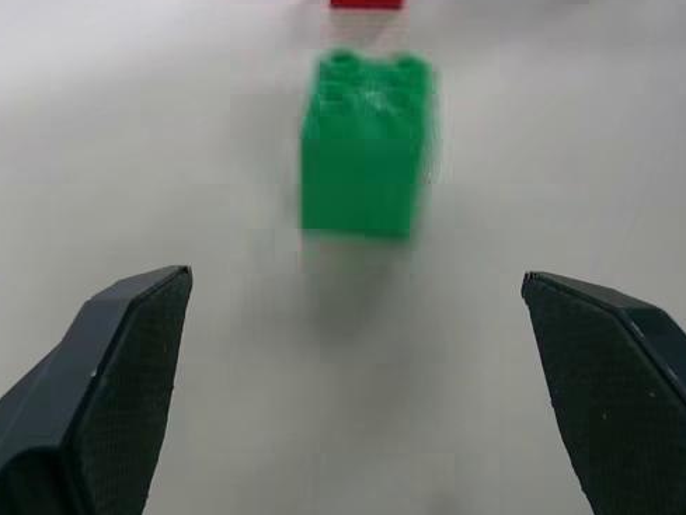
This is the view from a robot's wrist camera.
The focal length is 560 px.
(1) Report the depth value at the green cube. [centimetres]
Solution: 14.6 cm
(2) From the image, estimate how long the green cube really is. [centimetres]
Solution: 5.0 cm
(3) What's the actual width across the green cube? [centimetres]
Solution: 3.3 cm
